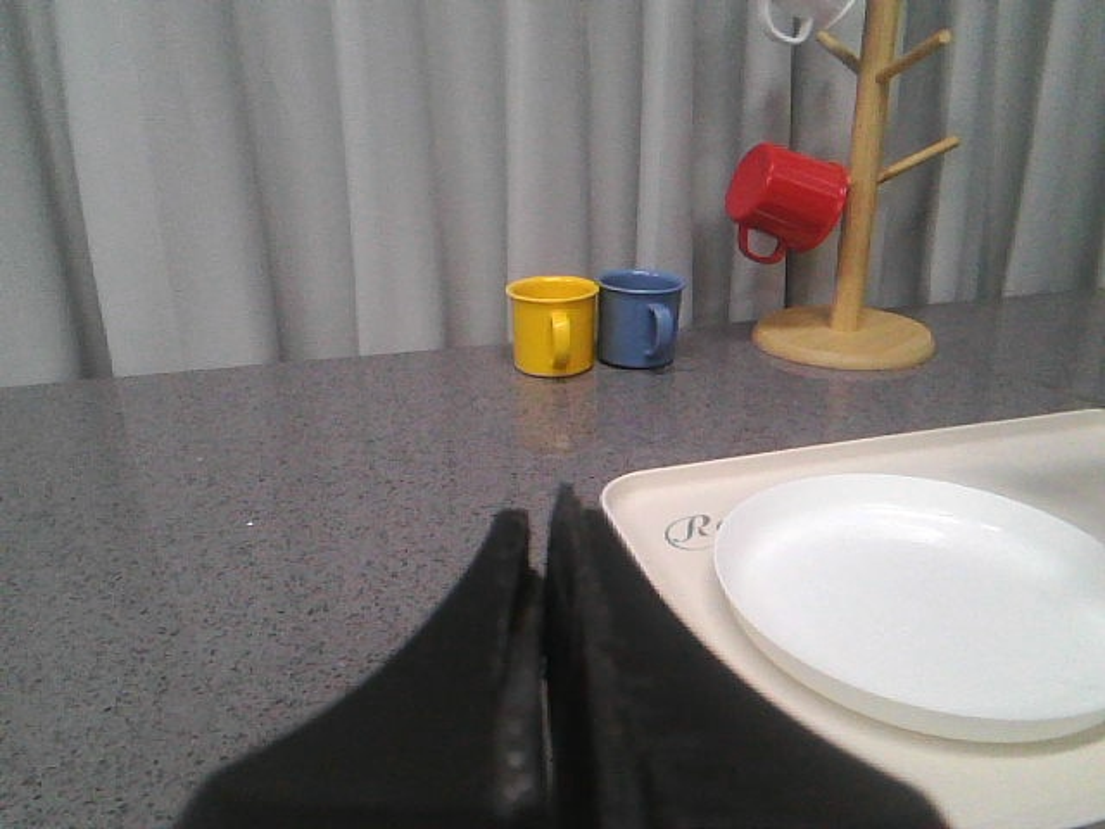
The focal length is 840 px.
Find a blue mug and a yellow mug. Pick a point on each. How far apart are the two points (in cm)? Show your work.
Blue mug: at (639, 301), depth ≈ 68.5 cm
Yellow mug: at (555, 315), depth ≈ 66.6 cm
Offset in the image plane ≈ 7.0 cm
Depth offset = 68.5 - 66.6 = 1.9 cm
Distance = √(offset in the image plane² + depth offset²) = √(7.0² + 1.9²) = 7.3 cm
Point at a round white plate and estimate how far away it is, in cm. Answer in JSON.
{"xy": [938, 605], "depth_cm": 39.2}
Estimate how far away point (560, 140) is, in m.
0.742
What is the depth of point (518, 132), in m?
0.726
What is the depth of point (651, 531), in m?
0.462
